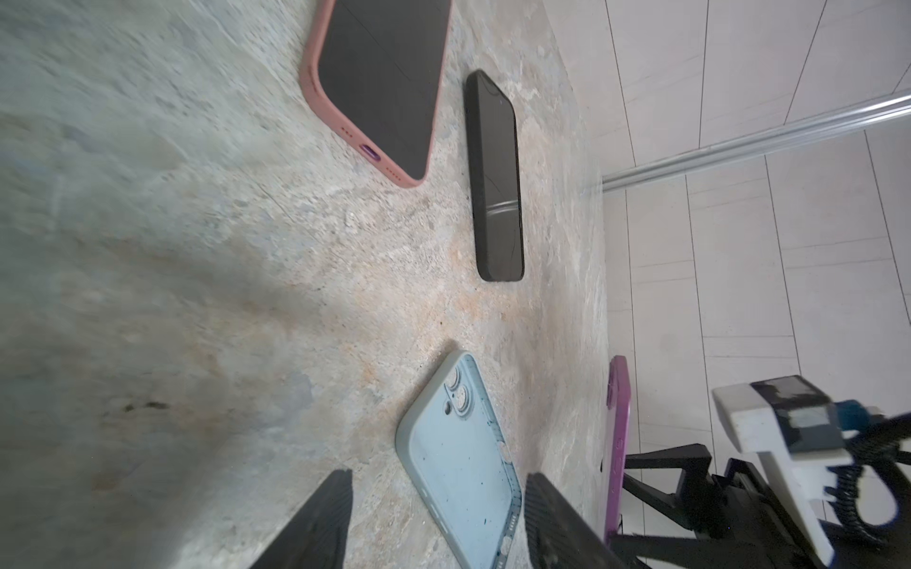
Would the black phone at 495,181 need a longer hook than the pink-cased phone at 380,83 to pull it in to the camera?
yes
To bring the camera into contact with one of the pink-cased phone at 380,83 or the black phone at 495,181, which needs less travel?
the pink-cased phone
